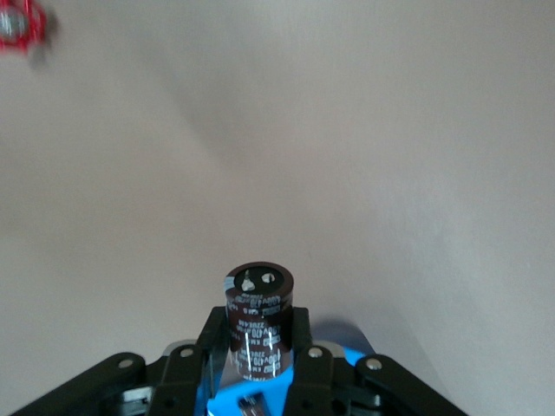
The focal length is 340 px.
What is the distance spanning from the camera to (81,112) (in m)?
0.303

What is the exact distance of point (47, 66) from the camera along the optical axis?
292 millimetres

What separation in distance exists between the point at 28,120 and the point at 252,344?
1.037 feet

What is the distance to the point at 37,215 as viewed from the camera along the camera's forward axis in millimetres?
348

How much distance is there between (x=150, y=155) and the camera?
1.014ft

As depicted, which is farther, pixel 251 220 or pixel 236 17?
pixel 251 220

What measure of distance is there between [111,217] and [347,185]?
0.235m

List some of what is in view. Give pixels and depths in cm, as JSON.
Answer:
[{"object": "dark-brown white-lettered electrolytic capacitor", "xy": [258, 299], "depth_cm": 13.2}]

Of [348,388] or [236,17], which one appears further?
[236,17]

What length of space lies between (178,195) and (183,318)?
14.4cm

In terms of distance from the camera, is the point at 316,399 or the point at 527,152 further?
the point at 527,152

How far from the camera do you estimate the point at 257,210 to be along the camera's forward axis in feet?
1.031

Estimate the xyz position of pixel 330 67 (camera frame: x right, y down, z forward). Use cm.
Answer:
(4.0, -11.4, 26.4)

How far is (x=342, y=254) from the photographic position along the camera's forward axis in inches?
12.56

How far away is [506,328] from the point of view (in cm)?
32.4

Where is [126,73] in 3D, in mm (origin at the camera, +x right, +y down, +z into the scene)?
(-132, -119, 286)

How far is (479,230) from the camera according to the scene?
293mm

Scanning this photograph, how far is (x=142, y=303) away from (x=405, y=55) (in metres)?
0.352
